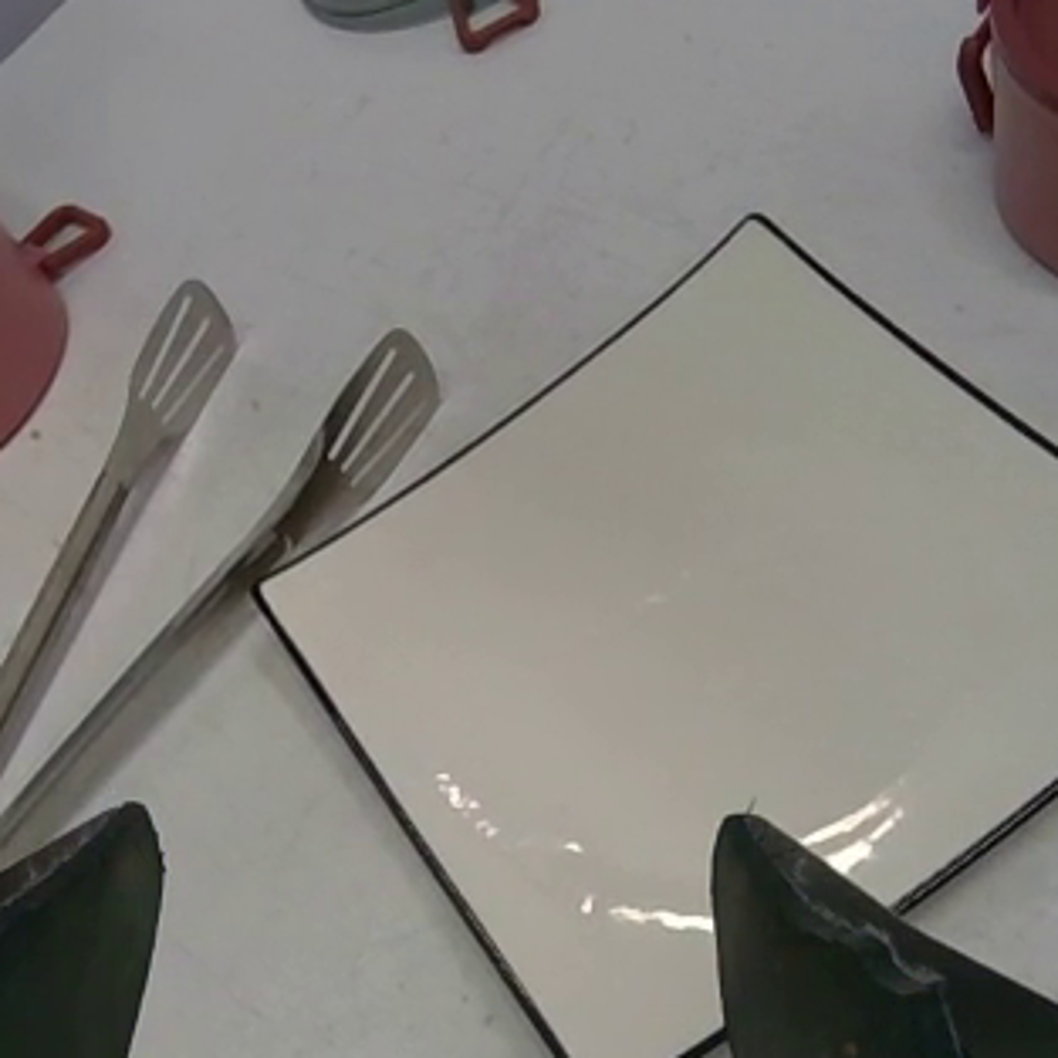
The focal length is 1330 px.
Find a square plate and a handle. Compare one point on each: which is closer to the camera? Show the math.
Square plate: pixel (762, 569), depth ≈ 39.5 cm
Handle: pixel (69, 238), depth ≈ 62.0 cm
Comparison: 39.5 < 62.0
Closer to the camera: square plate
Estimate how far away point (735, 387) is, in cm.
42.6
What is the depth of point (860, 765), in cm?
35.5
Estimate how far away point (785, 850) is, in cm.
13.0
